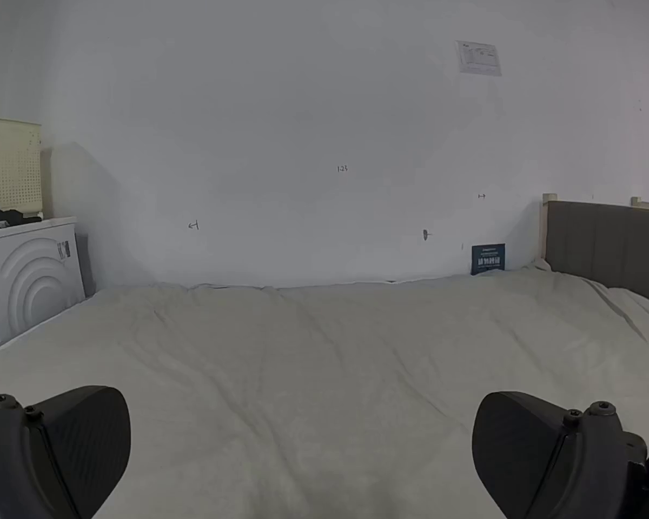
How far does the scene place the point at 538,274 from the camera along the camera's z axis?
3.495 feet

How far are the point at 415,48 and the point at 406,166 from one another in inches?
20.98

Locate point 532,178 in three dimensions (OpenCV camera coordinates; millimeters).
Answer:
(974, -358, 1193)

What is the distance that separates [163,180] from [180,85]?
1.427ft

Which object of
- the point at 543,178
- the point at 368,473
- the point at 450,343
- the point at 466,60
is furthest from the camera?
the point at 543,178

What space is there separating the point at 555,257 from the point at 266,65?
1458mm

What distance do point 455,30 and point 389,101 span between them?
1.679 ft

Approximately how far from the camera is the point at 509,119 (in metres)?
1.140

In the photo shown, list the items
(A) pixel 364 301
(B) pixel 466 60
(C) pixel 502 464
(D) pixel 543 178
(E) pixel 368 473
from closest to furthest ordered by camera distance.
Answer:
(C) pixel 502 464, (E) pixel 368 473, (A) pixel 364 301, (B) pixel 466 60, (D) pixel 543 178

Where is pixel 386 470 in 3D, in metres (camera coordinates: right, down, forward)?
(0.086, 0.282, 0.347)

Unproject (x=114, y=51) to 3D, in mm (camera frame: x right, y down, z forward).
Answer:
(-1031, -1023, 1043)

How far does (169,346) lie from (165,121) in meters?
0.994

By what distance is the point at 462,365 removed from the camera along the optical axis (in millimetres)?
569

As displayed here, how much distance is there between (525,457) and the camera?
0.190 ft

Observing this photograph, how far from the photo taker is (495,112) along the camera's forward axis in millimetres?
1135

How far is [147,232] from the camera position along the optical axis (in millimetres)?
1236

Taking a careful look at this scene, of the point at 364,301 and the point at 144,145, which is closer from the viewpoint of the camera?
the point at 364,301

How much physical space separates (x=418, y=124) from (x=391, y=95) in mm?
161

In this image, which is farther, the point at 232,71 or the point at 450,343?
the point at 232,71

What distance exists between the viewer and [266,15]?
1038 mm

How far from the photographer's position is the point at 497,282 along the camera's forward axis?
1052 mm

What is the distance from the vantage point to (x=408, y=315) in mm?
855
